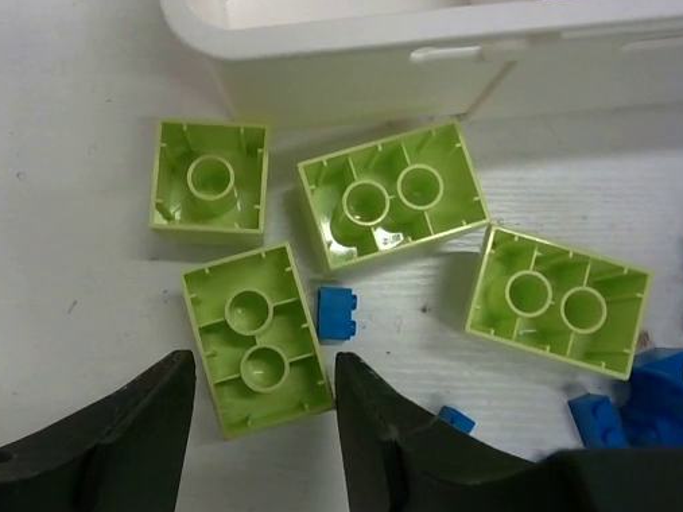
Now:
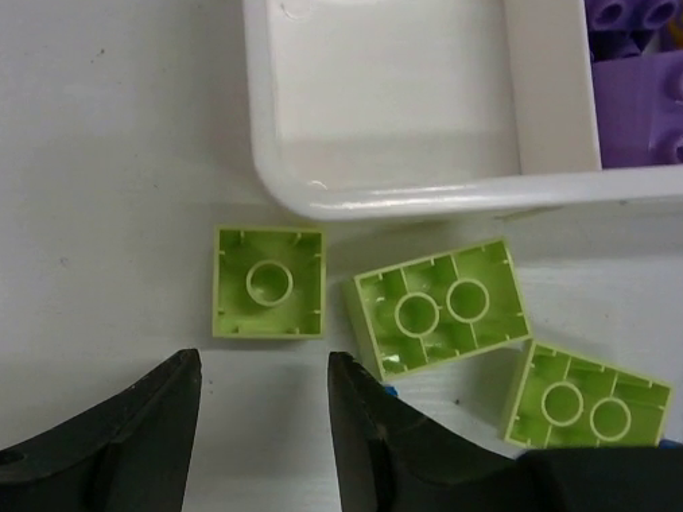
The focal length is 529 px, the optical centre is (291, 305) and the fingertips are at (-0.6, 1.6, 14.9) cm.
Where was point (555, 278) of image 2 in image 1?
[523, 178]
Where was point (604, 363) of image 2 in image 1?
[572, 248]
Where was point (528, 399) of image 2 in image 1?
[491, 290]
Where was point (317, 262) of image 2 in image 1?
[259, 156]
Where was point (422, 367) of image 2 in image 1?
[373, 254]
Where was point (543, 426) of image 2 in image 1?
[510, 320]
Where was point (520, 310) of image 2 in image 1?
[477, 195]
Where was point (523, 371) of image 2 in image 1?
[483, 259]
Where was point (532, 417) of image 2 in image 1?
[499, 312]
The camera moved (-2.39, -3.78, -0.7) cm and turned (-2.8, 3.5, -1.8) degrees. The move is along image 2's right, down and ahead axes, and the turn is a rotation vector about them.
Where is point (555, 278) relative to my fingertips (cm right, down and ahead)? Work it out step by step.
Same point in image 1: (523, 178)
Lens distortion: small
With the camera's turn undone = (523, 178) rotated by (2.8, -3.5, 1.8) degrees = (492, 161)
Disparity in y = 161 - 278 = -117 px
Pixels from centre = 161 - 305 = -144 px
Depth = (focal length · move down - pixels from centre · move ahead) / disparity = (529 · (-3.78) - (-144) · (-0.7)) / (-117) = (-1999.62 - 100.8) / (-117) = -2100.42 / (-117) = 18.0 cm
Right of the camera = (x - centre x) · depth / focal length = (555 - 291) · 18.0 / 529 = 9.0 cm
Down from the camera = (y - centre y) · depth / focal length = (278 - 305) · 18.0 / 529 = -0.9 cm
Offset = (right, down, depth) - fingertips = (9.0, -0.9, 18.0) - (-0.6, 1.6, 14.9) = (9.6, -2.5, 3.1) cm
If I closed now, would that point be between the fingertips? no
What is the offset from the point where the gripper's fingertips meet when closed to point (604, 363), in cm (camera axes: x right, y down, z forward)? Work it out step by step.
Same point in image 1: (572, 248)
Lens distortion: small
With the camera's turn undone = (572, 248) rotated by (2.8, -3.5, 1.8) degrees = (535, 232)
Disparity in y = 232 - 363 = -131 px
Pixels from centre = 232 - 305 = -73 px
Depth = (focal length · move down - pixels from centre · move ahead) / disparity = (529 · (-3.78) - (-73) · (-0.7)) / (-131) = (-1999.62 - 51.1) / (-131) = -2050.72 / (-131) = 15.7 cm
Right of the camera = (x - centre x) · depth / focal length = (604 - 291) · 15.7 / 529 = 9.3 cm
Down from the camera = (y - centre y) · depth / focal length = (363 - 305) · 15.7 / 529 = 1.7 cm
Offset = (right, down, depth) - fingertips = (9.3, 1.7, 15.7) - (-0.6, 1.6, 14.9) = (9.9, 0.1, 0.8) cm
If I closed now, would that point be between the fingertips? no
